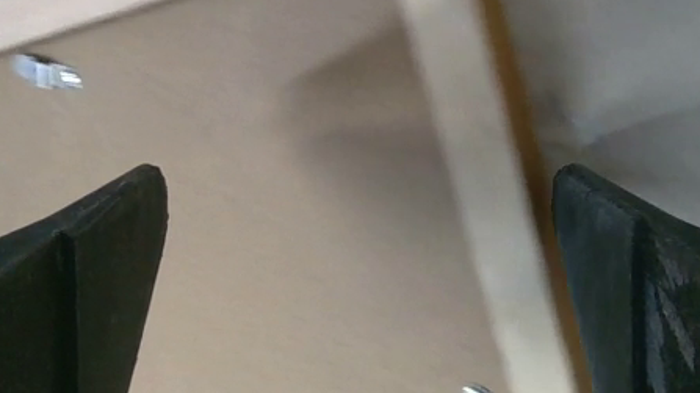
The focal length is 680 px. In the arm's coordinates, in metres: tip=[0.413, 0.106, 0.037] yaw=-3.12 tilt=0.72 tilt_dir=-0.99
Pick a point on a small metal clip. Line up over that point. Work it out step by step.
Small metal clip: at (43, 71)
Where the gripper would land: (399, 146)
Offset right in the image ≈ -0.119 m
Offset up in the image ≈ 0.008 m
Image right, in the arm's axes = (cos(yaw), sin(yaw)) = (cos(-3.12), sin(-3.12)) = (-1.000, -0.022)
Image up, in the arm's axes = (-sin(yaw), cos(yaw)) = (0.022, -1.000)
Move = offset right × image right + offset up × image up = -0.119 × (-1.000, -0.022) + 0.008 × (0.022, -1.000) = (0.119, -0.005) m
Target = tip + move = (0.413, 0.106) + (0.119, -0.005) = (0.532, 0.101) m
Length of the move = √(0.119² + (-0.005)²) = 0.119 m
Lined up before the move (within 0.02 m)? 0.119 ≥ 0.02, so no
